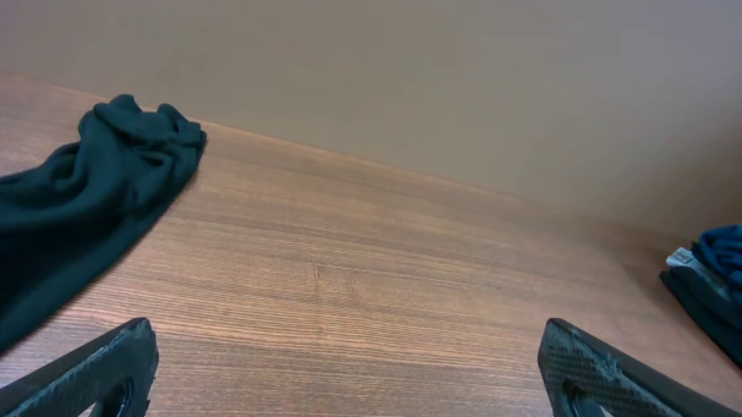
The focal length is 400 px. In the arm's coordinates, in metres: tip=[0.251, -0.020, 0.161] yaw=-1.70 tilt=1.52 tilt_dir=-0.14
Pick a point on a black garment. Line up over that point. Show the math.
Black garment: at (53, 219)
Spot straight below the gripper: below the picture
Offset right in the picture ≈ -0.176 m
Offset up in the picture ≈ 0.165 m
Picture right, in the arm's axes = (cos(yaw), sin(yaw)) = (cos(-1.70), sin(-1.70)) = (-0.129, -0.992)
Picture up, in the arm's axes = (-sin(yaw), cos(yaw)) = (0.992, -0.129)
Move = offset right × picture right + offset up × picture up = -0.176 × (-0.129, -0.992) + 0.165 × (0.992, -0.129) = (0.186, 0.153) m
Target = tip + move = (0.251, -0.020) + (0.186, 0.153) = (0.437, 0.133) m
Length of the move = √(0.186² + 0.153²) = 0.241 m
Lined up before moving (within 0.02 m)? 0.241 ≥ 0.02, so no
